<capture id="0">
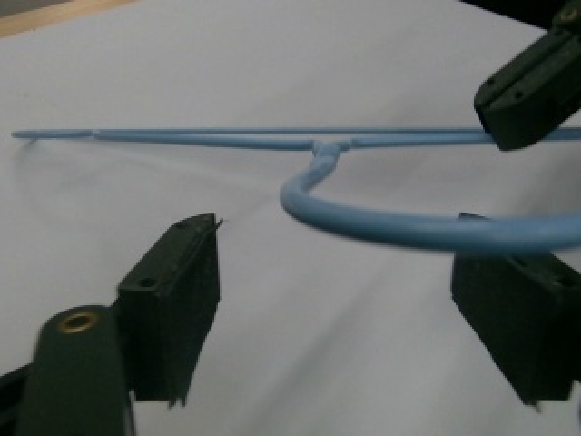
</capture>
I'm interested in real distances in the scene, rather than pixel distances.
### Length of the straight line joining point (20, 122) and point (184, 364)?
0.264 metres

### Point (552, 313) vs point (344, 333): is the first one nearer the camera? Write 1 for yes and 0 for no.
1

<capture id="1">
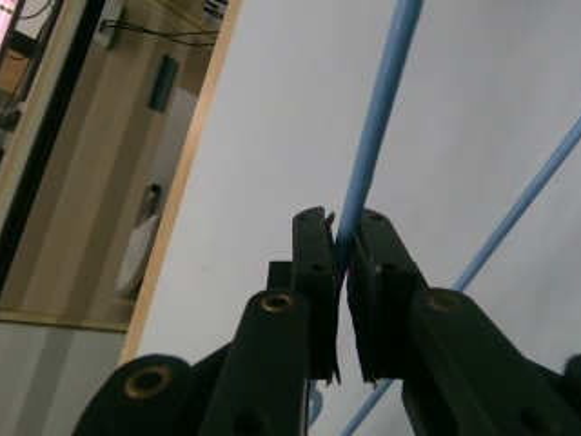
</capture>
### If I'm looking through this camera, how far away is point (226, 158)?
0.382 metres

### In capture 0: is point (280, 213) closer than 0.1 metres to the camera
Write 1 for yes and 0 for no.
0

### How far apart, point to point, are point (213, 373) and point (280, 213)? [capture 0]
0.094 metres

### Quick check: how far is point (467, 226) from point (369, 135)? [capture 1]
0.123 metres

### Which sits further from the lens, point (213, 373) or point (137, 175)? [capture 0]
Point (137, 175)

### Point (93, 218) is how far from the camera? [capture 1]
1.352 metres

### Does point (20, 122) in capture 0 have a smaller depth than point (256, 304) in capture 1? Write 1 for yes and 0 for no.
0

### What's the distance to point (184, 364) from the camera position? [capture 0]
0.077 metres

